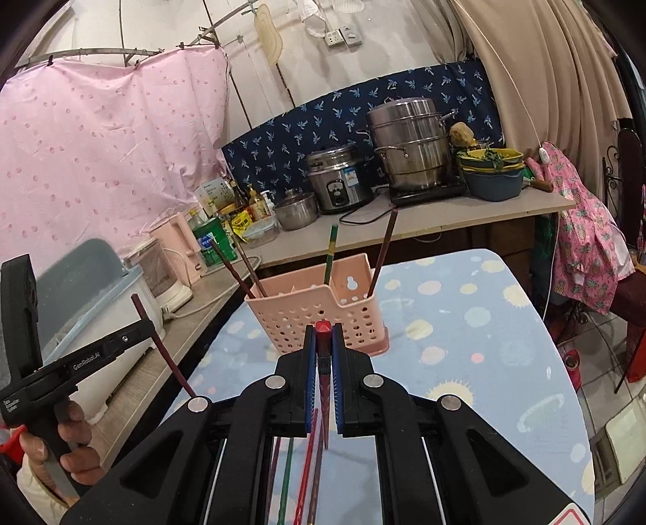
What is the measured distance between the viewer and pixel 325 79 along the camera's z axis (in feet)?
3.34

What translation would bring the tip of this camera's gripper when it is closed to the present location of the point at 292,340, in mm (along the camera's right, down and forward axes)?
(-52, 71, 252)

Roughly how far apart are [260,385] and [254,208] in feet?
3.90

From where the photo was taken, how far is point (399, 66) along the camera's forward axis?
899mm

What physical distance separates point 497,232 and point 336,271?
633 millimetres

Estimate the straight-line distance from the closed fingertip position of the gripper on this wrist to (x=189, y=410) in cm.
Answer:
8.1

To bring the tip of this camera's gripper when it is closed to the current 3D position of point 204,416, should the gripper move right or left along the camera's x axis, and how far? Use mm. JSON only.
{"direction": "left", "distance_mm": 37}

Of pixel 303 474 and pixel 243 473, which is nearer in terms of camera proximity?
pixel 243 473

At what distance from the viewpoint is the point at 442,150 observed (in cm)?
72.1

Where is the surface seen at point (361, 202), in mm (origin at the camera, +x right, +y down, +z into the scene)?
(149, -277, 982)

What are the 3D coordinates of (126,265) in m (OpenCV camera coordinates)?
(-0.595, -0.016, 0.579)

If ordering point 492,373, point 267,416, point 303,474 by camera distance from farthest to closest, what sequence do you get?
point 492,373, point 303,474, point 267,416

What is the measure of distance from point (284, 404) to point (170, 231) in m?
0.84

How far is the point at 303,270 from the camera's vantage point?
15.25 inches

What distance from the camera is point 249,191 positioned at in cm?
116.8

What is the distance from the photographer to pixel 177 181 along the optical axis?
965mm

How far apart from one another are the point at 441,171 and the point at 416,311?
59.4 centimetres

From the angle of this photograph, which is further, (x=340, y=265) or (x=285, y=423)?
(x=340, y=265)

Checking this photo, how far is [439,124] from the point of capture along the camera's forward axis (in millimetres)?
676

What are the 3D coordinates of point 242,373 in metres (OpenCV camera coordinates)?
(-0.156, 0.195, 0.431)

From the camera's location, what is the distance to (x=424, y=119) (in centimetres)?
66.1

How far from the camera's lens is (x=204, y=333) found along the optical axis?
0.56 meters

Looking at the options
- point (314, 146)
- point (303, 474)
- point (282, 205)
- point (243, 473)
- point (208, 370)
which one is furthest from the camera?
point (314, 146)

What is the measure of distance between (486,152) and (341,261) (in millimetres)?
633

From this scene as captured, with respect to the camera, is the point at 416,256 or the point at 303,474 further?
the point at 416,256

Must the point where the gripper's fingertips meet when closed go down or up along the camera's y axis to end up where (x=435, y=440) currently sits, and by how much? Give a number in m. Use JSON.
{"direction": "down", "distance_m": 0.017}

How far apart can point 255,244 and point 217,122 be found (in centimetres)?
78.3
